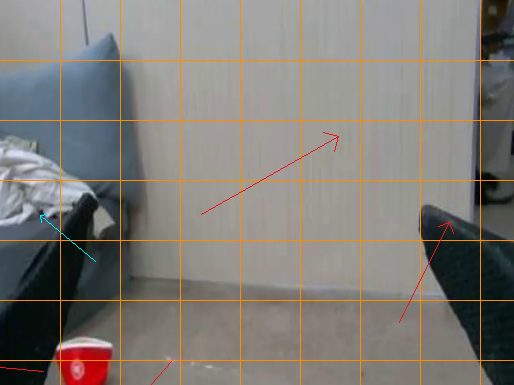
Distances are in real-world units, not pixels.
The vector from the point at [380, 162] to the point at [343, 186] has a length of 0.12 m.
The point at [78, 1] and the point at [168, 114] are 0.48 m apart.
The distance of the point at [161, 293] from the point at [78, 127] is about 0.53 m.
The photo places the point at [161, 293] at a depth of 1.38 m.
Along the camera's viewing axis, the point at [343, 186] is 1.25 m out.
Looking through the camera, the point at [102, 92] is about 1.29 m away.
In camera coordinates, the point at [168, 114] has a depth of 1.37 m.
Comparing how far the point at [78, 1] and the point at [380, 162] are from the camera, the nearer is the point at [380, 162].
